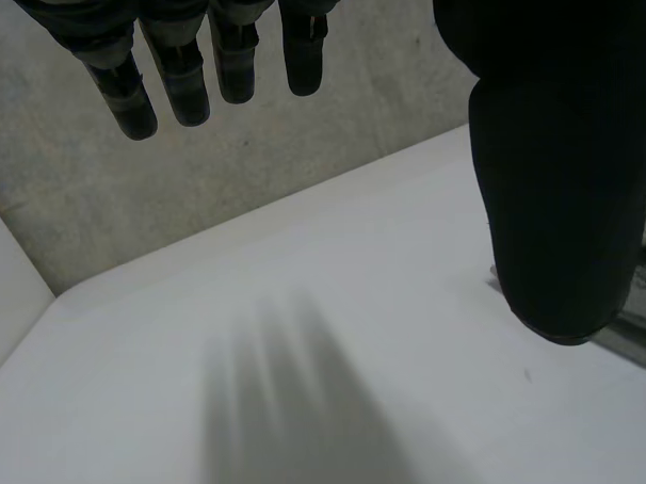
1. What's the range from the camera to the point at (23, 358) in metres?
0.444 meters.
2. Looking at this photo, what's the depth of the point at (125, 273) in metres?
0.597 meters.
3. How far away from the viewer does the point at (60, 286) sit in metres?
0.629 meters.
